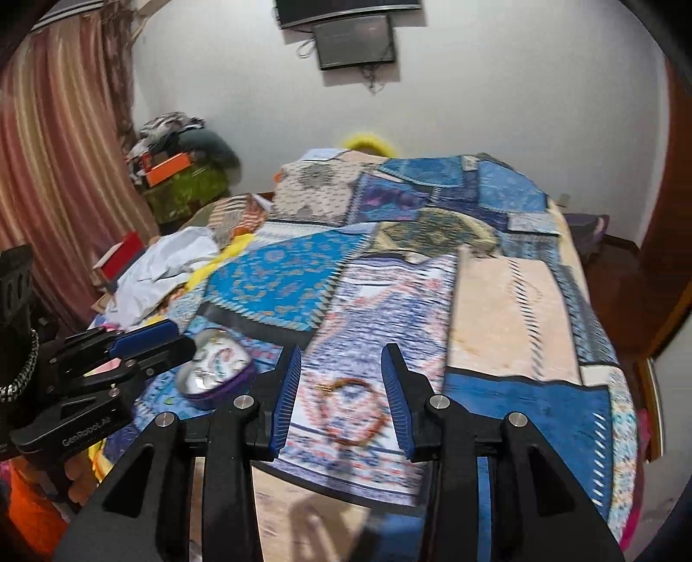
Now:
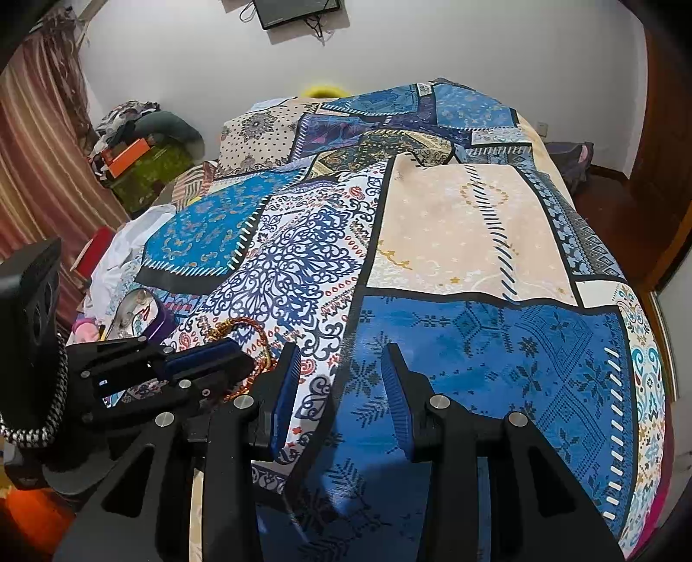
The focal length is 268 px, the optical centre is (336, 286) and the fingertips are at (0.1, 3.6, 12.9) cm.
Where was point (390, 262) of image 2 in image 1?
[463, 348]
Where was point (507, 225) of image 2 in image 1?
[540, 322]
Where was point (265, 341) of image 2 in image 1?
[376, 400]
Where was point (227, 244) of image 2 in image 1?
[306, 302]
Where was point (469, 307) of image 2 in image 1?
[515, 385]
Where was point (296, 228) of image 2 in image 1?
[390, 310]
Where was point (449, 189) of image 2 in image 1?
[500, 285]
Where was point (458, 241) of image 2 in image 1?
[507, 333]
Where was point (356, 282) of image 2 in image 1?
[443, 363]
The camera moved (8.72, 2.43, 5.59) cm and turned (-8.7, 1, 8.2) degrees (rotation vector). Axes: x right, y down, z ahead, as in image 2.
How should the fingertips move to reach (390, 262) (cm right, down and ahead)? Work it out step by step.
Match in image 1: (463, 348)
Lens distortion: too large to triangulate
Depth by eye ≈ 19.3 cm
Right of the camera = (x - centre x) × depth / focal length = (390 - 336) × 19.3 / 268 = 3.9 cm
Down from the camera = (y - centre y) × depth / focal length = (262 - 286) × 19.3 / 268 = -1.7 cm
From the fingertips = (right, down, depth) - fingertips = (3.9, -1.7, 19.3) - (0.1, 3.6, 12.9) = (3.8, -5.3, 6.4) cm
Between the fingers? no
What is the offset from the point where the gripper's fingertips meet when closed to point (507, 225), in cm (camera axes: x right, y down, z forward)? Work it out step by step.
Match in image 1: (540, 322)
Lens distortion: too large to triangulate
Depth by eye ≈ 19.4 cm
Right of the camera ≈ 14.9 cm
Down from the camera ≈ -5.3 cm
From the fingertips = (right, down, depth) - fingertips = (14.9, -5.3, 19.4) - (0.1, 3.6, 12.9) = (14.8, -8.9, 6.5) cm
Between the fingers? no
